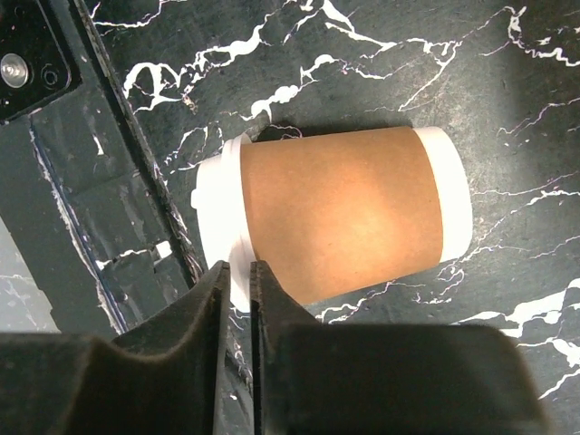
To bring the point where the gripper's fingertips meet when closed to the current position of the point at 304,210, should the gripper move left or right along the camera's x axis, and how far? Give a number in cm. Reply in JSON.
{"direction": "right", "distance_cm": 2.6}

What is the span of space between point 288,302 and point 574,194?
185 mm

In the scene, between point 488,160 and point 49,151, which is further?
point 49,151

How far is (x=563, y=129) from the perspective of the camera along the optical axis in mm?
203

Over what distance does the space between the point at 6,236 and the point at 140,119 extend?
0.477 feet

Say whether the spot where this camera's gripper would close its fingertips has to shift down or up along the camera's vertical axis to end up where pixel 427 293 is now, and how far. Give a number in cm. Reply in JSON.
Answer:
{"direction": "down", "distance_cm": 2.5}

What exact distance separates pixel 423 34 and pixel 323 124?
6.5cm

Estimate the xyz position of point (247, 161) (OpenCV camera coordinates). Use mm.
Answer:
(-18, -23, 163)

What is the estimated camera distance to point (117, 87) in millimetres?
231

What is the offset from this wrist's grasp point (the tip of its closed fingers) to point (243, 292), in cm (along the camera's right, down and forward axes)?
(0.1, 1.1, 1.0)

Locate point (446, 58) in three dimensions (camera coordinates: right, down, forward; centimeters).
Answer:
(7.7, -7.9, 20.1)

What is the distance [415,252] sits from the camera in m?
0.168

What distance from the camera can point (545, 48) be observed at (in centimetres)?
19.4

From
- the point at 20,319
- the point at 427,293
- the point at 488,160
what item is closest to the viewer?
the point at 488,160

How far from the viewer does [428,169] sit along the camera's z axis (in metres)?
0.165

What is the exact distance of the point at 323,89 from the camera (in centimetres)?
21.4

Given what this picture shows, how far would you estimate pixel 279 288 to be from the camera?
11.0 cm

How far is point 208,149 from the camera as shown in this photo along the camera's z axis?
0.762 feet

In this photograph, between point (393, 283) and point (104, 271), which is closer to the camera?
point (393, 283)

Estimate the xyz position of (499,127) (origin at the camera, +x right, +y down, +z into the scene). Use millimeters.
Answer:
(105, -45, 206)

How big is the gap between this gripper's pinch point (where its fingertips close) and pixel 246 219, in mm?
20

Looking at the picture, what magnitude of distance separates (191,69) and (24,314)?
0.763 ft

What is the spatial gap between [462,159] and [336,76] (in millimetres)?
79

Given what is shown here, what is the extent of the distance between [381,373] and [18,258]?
0.323 metres

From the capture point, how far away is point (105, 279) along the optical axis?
27.1cm

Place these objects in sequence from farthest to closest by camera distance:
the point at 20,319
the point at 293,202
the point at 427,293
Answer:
the point at 20,319
the point at 427,293
the point at 293,202
